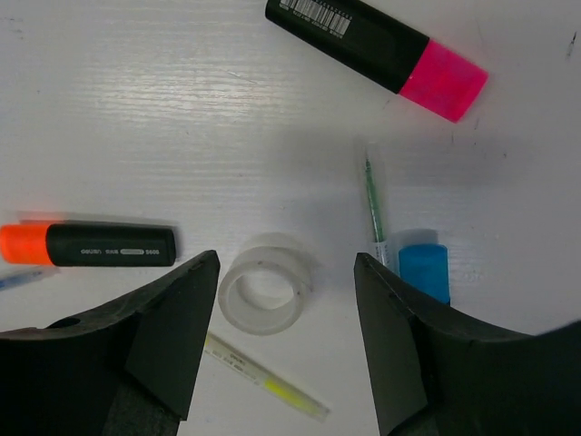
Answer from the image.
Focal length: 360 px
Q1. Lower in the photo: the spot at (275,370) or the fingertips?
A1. the spot at (275,370)

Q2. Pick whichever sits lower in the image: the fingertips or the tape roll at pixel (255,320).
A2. the tape roll at pixel (255,320)

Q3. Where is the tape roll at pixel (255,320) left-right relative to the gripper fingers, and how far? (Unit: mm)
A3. 22mm left

